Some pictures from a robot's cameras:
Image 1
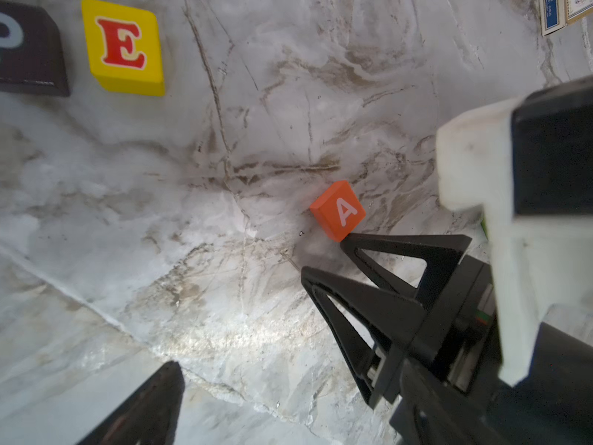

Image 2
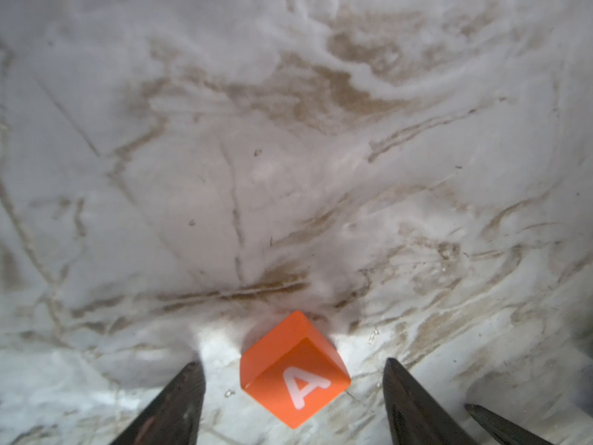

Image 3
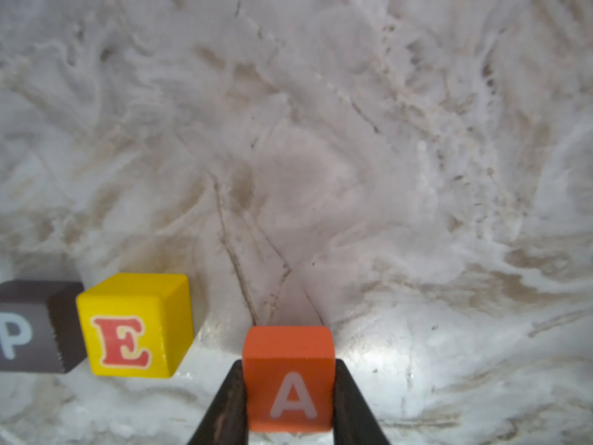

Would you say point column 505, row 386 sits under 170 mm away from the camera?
Yes
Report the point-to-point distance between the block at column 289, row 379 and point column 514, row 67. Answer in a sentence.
The actual distance between the block at column 289, row 379 and point column 514, row 67 is close to 115 mm.
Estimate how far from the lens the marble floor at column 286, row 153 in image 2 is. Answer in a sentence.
The distance between the camera and the marble floor at column 286, row 153 in image 2 comes out to 79 mm.
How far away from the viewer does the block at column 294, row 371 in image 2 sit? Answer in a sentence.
The block at column 294, row 371 in image 2 has a depth from the camera of 84 mm.
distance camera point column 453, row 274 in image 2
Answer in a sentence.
The distance between the lens and point column 453, row 274 in image 2 is 106 mm.
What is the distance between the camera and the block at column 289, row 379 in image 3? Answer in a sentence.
The distance between the camera and the block at column 289, row 379 in image 3 comes out to 80 mm.
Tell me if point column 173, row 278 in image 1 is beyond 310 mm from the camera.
No
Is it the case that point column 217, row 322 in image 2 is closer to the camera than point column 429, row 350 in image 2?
Yes
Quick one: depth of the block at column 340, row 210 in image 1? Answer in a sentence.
The range from the camera to the block at column 340, row 210 in image 1 is 173 mm.
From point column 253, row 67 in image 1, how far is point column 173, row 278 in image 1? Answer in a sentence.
Point column 253, row 67 in image 1 and point column 173, row 278 in image 1 sit about 130 mm from each other.
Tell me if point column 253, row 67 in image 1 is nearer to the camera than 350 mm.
Yes
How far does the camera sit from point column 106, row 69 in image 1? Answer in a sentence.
Seen from the camera, point column 106, row 69 in image 1 lies at a depth of 112 mm.
